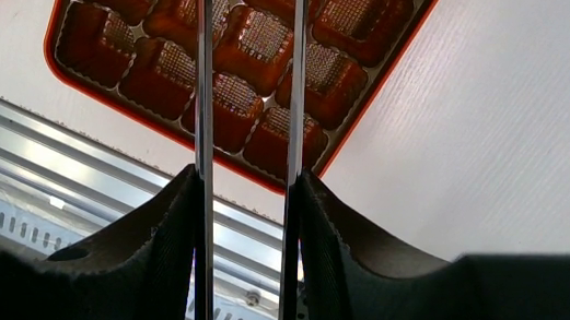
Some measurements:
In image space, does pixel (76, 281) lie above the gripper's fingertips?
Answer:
No.
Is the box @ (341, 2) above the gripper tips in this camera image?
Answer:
Yes.
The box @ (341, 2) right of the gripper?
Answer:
yes
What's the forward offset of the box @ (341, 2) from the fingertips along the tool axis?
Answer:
Around 14.3cm forward.
